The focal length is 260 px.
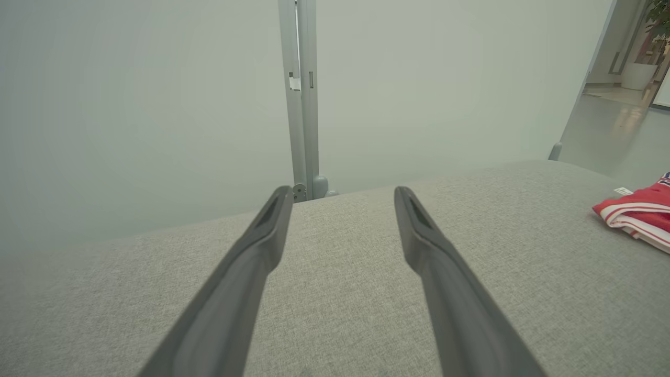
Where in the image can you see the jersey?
[641,214]

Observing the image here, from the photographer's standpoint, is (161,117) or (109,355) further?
(161,117)

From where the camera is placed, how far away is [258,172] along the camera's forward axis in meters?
0.604

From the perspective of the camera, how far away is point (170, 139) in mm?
508

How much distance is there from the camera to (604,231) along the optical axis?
286mm

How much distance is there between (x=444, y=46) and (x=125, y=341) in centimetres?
76.6

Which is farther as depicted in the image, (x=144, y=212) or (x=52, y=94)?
(x=144, y=212)

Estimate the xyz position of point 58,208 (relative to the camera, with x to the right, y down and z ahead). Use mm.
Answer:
(-552, 55, 488)

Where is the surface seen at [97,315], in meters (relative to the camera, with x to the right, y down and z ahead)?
(-0.188, 0.107, 0.193)

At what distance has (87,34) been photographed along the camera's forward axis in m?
0.394

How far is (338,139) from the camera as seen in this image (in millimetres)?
651

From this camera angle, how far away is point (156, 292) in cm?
21.3

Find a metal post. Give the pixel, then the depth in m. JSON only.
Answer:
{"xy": [296, 104], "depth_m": 0.571}

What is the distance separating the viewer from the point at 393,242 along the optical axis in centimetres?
26.8

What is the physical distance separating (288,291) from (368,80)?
1.725 ft

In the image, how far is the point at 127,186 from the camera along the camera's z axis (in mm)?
517

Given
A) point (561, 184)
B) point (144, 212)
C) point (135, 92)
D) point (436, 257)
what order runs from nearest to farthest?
point (436, 257) < point (561, 184) < point (135, 92) < point (144, 212)

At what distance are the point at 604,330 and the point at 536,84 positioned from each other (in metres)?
0.850

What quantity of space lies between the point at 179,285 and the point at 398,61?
0.612m
